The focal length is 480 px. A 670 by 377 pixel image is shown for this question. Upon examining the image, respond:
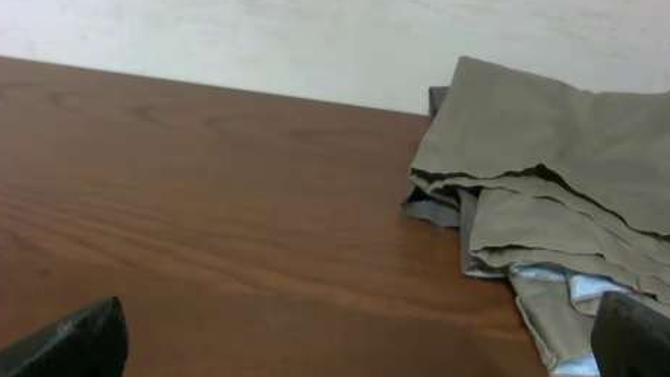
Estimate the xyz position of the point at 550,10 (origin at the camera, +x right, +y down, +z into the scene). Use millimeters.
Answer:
(247, -203, 519)

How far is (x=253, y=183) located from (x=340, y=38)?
23.9 cm

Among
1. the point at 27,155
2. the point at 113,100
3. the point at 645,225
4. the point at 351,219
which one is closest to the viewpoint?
the point at 645,225

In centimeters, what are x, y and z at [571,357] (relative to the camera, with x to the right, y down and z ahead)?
(14.0, 10.0, 28.0)

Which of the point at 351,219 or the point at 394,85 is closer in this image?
the point at 351,219

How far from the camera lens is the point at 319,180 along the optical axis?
46.9cm

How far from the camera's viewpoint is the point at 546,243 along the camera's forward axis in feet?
1.00

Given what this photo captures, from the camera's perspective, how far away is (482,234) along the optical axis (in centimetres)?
33.1

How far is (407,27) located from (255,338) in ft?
1.34

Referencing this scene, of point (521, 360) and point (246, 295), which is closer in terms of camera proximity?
point (521, 360)

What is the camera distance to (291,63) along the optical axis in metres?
0.62

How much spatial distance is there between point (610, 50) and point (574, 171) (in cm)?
28.2

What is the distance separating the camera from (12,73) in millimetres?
642

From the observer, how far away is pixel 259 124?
1.837 ft

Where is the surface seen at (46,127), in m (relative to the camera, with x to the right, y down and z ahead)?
(-0.312, -0.066, 0.521)

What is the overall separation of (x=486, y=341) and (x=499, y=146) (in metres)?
0.15

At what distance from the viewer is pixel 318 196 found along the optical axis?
44.4cm

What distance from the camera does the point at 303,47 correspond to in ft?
1.97

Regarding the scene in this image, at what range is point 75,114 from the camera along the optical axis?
54.9 centimetres

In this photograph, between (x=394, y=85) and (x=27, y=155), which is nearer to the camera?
(x=27, y=155)

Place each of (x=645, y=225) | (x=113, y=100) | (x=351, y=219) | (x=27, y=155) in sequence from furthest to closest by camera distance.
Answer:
(x=113, y=100), (x=27, y=155), (x=351, y=219), (x=645, y=225)

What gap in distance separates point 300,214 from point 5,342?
0.22 metres

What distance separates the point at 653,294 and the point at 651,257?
25mm
